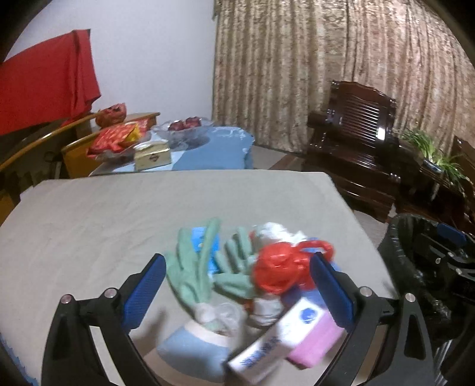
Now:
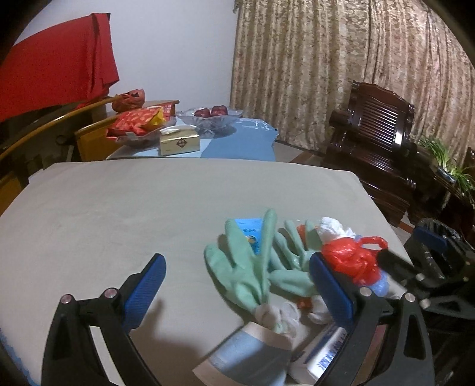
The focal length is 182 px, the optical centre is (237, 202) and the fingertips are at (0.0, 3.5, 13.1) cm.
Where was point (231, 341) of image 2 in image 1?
[173, 336]
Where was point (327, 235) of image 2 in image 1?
[267, 240]
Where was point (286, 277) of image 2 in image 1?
[228, 279]
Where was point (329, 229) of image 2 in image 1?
[269, 234]
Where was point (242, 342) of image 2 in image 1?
[181, 337]
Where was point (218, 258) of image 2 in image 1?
[172, 262]
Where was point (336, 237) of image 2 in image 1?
[276, 241]
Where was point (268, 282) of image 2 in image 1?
[210, 284]
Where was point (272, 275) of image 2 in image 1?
[215, 278]
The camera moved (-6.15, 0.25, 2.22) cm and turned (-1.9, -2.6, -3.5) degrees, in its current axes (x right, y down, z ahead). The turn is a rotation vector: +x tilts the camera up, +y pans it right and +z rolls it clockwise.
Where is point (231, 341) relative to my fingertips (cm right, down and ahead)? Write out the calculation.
In image 1: (173, 336)
Lens distortion: too large to triangulate
Depth by eye ≈ 12.6 cm
Right of the camera ≈ -0.6 cm
Down from the camera ≈ 12.2 cm
Offset = (right, down, depth) - fingertips = (-0.6, 12.2, 12.6) - (0.0, 3.5, 13.1) = (-0.6, 8.7, -0.5) cm
Between the fingers? no
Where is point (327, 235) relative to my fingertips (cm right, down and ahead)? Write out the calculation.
In image 1: (267, 240)
Lens distortion: too large to triangulate
Depth by eye ≈ 19.3 cm
Right of the camera ≈ 10.6 cm
Down from the camera ≈ 3.9 cm
Offset = (right, down, depth) - fingertips = (10.6, 3.9, 19.3) - (0.0, 3.5, 13.1) = (10.6, 0.4, 6.2) cm
Between the fingers? no
